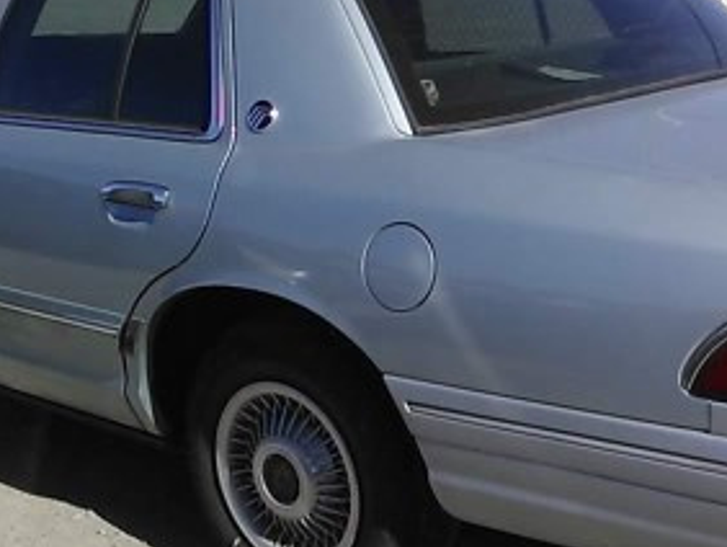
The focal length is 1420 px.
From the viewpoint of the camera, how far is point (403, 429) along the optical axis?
316 cm

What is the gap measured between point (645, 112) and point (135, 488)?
2024 millimetres

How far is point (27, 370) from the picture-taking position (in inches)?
156

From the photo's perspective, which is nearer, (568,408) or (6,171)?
(568,408)

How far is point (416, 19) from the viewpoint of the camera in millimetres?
3363

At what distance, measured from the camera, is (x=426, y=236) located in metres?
2.93

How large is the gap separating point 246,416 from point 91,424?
2.17 ft

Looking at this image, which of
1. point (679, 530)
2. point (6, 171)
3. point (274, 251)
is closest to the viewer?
point (679, 530)

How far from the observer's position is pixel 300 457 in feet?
11.1

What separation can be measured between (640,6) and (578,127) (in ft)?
2.84

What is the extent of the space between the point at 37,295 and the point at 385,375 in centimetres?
120

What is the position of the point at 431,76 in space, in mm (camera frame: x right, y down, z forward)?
(157, -451, 3257)

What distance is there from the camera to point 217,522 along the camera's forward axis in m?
3.65

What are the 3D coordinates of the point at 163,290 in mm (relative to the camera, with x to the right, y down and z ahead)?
(-485, 41, 3462)

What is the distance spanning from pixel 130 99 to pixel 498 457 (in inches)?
56.9

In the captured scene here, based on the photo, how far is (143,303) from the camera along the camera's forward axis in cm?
353

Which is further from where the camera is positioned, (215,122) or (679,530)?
(215,122)

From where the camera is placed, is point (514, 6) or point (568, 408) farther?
point (514, 6)

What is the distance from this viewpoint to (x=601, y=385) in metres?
2.70

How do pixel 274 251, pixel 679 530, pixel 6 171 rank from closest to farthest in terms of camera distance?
pixel 679 530, pixel 274 251, pixel 6 171

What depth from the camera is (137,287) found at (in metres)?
3.52

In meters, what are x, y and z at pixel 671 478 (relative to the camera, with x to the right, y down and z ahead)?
(0.58, 0.39, 2.64)

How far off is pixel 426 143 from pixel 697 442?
90cm
